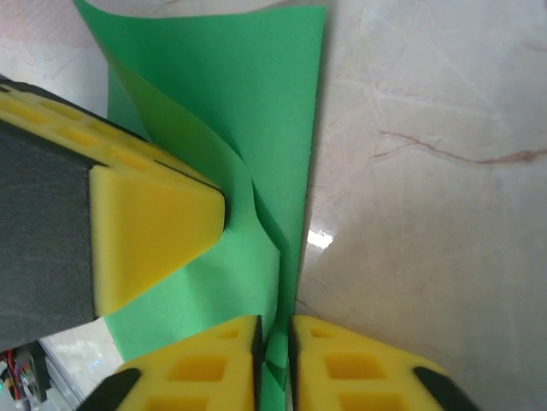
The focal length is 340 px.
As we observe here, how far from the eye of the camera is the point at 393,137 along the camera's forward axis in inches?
2.59

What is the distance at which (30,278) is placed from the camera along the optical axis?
2.68 inches

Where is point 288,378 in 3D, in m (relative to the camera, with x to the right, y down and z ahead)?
(0.006, 0.050, 0.099)

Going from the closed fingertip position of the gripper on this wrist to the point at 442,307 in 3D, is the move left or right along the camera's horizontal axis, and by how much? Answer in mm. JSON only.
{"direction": "right", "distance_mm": 34}

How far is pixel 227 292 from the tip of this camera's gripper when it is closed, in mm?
22

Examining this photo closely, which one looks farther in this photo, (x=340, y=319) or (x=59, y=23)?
(x=59, y=23)

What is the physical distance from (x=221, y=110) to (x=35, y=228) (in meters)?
0.052

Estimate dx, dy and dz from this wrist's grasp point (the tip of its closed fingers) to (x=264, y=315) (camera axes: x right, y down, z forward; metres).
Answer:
(-0.003, -0.004, 0.003)

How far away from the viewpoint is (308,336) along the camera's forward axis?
77mm

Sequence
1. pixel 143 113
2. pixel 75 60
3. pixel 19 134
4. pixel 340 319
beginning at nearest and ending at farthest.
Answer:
pixel 19 134 → pixel 340 319 → pixel 143 113 → pixel 75 60

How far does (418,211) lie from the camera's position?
6.6 centimetres

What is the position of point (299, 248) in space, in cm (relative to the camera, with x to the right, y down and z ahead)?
(0.8, 1.1, 8.7)

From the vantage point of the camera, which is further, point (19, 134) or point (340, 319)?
point (340, 319)

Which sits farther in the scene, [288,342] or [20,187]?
[288,342]

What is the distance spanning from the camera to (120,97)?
12.4 cm

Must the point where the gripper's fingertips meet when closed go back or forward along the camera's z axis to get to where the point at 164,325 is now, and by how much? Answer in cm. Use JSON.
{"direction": "forward", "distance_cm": 4.6}

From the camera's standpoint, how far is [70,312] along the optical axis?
0.073 meters

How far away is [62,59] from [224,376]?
0.510 ft

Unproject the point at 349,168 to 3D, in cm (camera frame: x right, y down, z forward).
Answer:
(1.7, -0.8, 7.4)

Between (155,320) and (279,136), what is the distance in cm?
10.3

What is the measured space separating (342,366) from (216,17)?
0.292ft

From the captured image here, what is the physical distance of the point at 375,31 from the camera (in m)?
0.063

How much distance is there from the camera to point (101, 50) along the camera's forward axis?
0.120m

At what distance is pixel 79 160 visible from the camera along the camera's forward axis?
6.5 centimetres

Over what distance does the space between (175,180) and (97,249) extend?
2.5cm

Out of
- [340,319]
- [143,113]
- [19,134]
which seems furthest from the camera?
[143,113]
